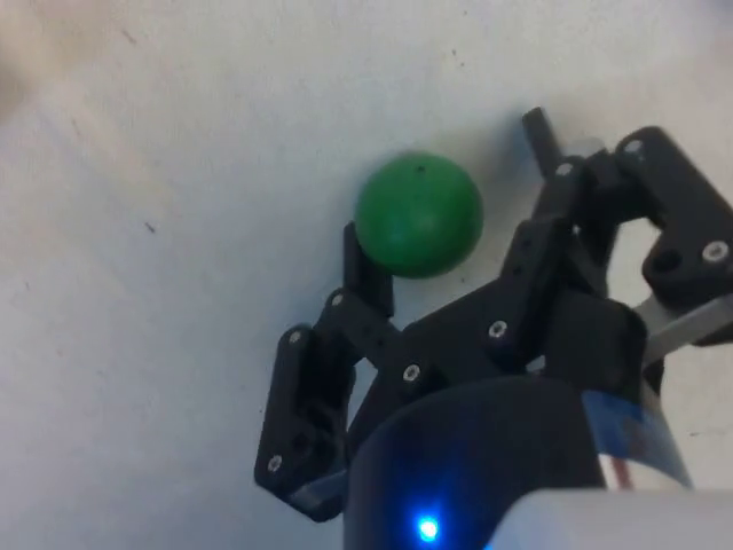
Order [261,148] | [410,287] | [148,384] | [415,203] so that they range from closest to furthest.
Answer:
[415,203]
[261,148]
[410,287]
[148,384]

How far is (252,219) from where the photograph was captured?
0.856 ft

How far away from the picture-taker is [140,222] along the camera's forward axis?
0.259m

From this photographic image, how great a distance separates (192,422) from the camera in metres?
0.327

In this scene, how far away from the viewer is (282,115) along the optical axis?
23.7 cm

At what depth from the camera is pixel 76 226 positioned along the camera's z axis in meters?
0.258

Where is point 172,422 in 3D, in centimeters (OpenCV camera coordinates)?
(-9.1, 6.3, 32.6)

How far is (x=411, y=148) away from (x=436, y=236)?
42 mm

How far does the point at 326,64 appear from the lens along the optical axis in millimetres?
228

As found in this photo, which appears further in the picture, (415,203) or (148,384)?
(148,384)

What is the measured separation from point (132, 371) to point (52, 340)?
3.5cm

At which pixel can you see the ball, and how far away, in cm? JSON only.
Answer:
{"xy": [419, 214], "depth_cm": 22.1}

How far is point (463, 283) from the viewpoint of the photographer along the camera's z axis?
0.944 ft

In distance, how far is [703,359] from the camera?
32.4 centimetres

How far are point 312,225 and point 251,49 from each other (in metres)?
0.068

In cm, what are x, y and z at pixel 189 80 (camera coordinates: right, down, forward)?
(-5.8, -6.7, 22.8)

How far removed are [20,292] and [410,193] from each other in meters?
0.161

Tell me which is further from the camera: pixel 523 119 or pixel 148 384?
pixel 148 384
